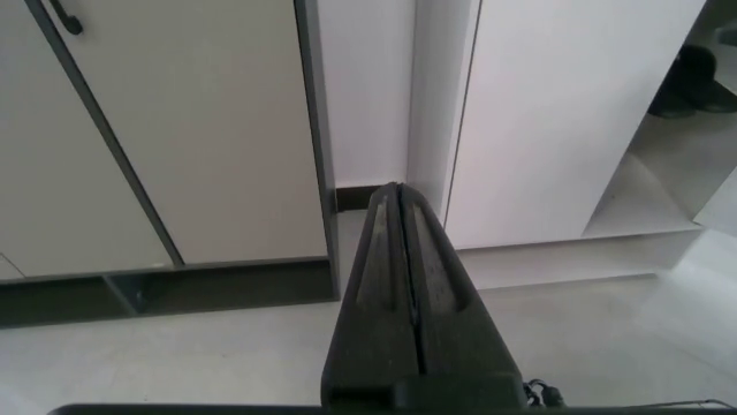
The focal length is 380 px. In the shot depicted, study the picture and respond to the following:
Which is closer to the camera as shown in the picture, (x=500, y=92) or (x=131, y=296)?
(x=500, y=92)

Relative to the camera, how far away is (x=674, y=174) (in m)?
0.700

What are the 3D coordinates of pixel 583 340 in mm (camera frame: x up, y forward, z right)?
(-225, 659, 379)

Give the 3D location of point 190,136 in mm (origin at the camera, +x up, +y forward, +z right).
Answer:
(93, 458, -217)

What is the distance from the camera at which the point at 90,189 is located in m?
0.492

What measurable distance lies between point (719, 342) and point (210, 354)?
88.3 centimetres

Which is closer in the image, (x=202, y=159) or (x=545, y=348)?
(x=202, y=159)

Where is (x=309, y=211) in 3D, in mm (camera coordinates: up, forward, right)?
(2, 557, -87)

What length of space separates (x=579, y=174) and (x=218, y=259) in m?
0.571

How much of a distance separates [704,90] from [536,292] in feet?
1.376

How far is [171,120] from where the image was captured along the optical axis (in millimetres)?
442

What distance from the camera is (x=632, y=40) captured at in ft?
1.413

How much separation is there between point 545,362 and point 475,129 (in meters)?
0.417

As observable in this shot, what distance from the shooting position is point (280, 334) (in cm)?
66.4

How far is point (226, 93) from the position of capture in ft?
1.406

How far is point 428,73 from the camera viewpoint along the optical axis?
583mm

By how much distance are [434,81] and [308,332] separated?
46.8 cm

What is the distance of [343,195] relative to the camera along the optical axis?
876 millimetres

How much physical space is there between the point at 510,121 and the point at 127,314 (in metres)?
0.716

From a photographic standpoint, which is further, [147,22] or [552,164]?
[552,164]

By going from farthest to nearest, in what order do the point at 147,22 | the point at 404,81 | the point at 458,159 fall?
the point at 404,81
the point at 458,159
the point at 147,22

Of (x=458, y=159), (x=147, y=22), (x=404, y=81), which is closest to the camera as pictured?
(x=147, y=22)

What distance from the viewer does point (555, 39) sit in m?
0.423
